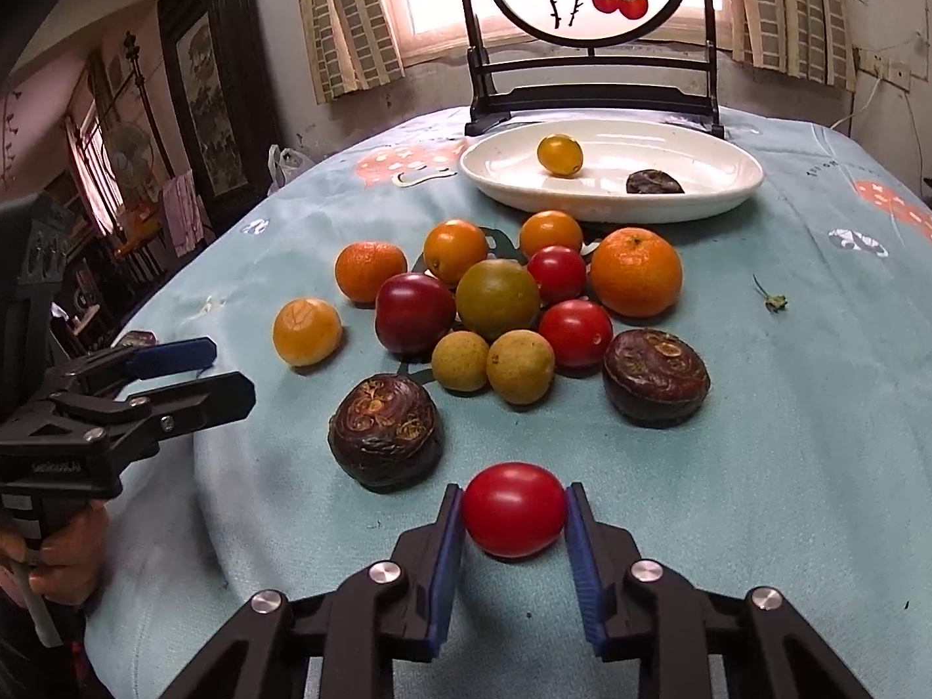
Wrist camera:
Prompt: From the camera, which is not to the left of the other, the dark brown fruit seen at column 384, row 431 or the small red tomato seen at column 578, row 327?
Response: the small red tomato

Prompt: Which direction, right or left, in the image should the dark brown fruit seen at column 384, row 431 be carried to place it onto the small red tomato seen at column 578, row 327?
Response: right

